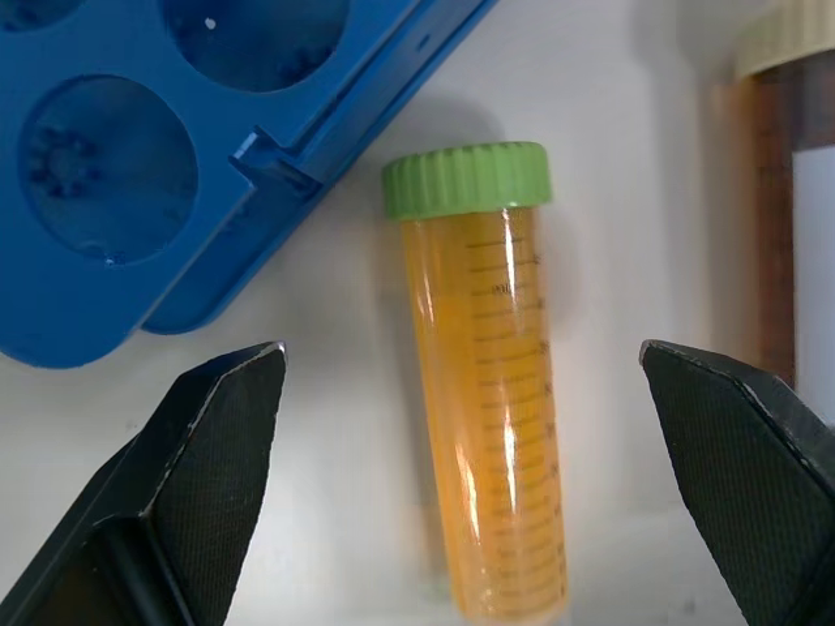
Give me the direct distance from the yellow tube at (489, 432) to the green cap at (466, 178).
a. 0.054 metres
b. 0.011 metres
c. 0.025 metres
a.
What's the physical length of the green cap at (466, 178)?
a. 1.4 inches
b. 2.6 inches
a.
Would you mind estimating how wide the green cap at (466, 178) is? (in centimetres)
1.3 centimetres.
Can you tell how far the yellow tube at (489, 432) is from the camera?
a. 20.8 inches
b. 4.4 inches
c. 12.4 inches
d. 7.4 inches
b.
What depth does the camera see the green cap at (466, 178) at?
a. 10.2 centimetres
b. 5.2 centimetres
a.
